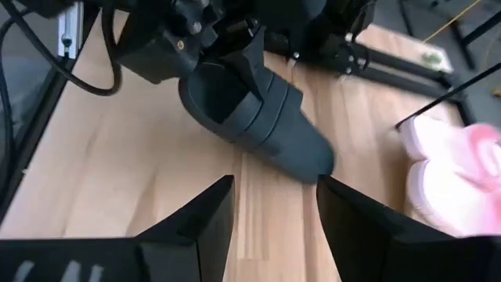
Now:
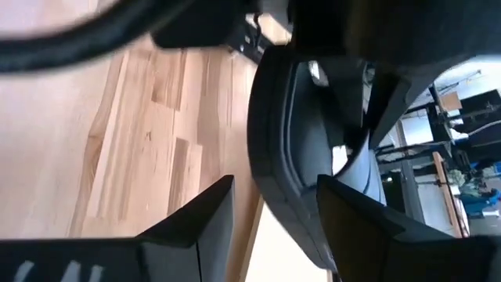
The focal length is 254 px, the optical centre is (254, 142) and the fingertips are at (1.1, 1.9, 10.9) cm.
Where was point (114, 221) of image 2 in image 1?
[259, 261]
